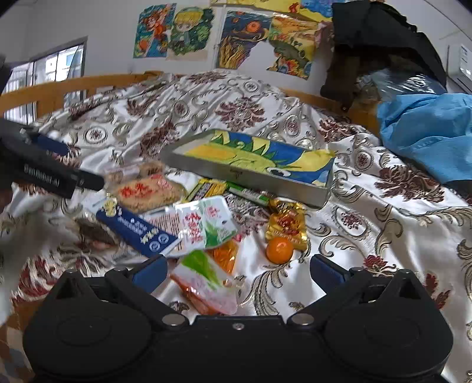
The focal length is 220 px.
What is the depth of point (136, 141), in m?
0.509
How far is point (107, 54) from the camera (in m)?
1.057
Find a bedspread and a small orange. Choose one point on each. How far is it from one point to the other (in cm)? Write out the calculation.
Bedspread: pixel (387, 217), depth ≈ 29.4 cm
Small orange: pixel (279, 250), depth ≈ 26.1 cm
Offset in the image plane ≈ 19.1 cm
Depth offset = 29.4 − 26.1 = 3.3 cm
Total distance = √(offset in the image plane² + depth offset²) = √(19.1² + 3.3²) = 19.4 cm
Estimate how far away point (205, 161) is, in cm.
42.1
